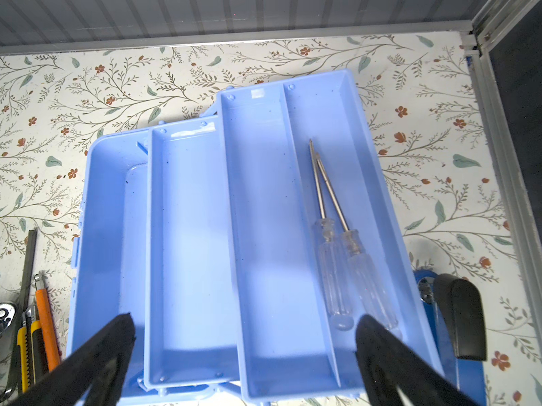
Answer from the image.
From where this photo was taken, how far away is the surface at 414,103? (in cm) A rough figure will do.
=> 35
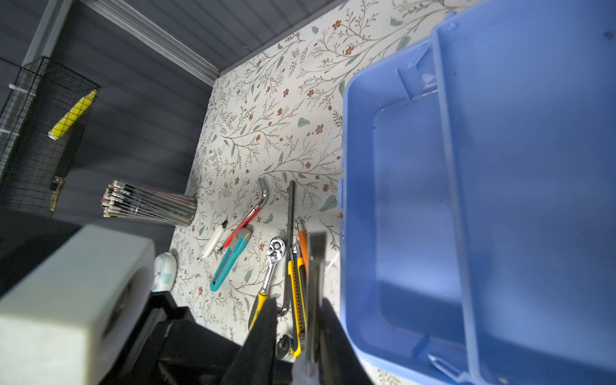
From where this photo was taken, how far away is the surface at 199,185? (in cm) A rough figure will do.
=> 63
